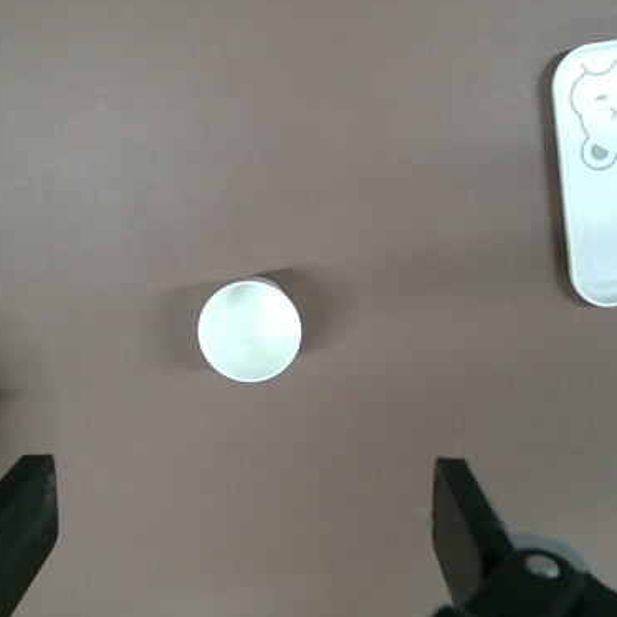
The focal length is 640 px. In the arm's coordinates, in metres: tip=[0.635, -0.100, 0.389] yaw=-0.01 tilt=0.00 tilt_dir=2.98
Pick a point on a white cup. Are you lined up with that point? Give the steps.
White cup: pixel (248, 321)
Going straight down, the gripper lands at: (273, 298)
Gap right in the image ≈ -0.019 m
Gap up in the image ≈ -0.018 m
Image right, in the arm's axes = (cos(yaw), sin(yaw)) = (cos(-0.01), sin(-0.01)) = (1.000, -0.010)
Image up, in the arm's axes = (-sin(yaw), cos(yaw)) = (0.010, 1.000)
Move = gap right × image right + gap up × image up = -0.019 × (1.000, -0.010) + (-0.018) × (0.010, 1.000) = (-0.019, -0.018) m
Goal = tip + move = (0.635, -0.100) + (-0.019, -0.018) = (0.616, -0.118) m
Distance to move = √((-0.019)² + (-0.018)²) = 0.026 m
Lined up (within 0.02 m)? 0.026 ≥ 0.02, so no
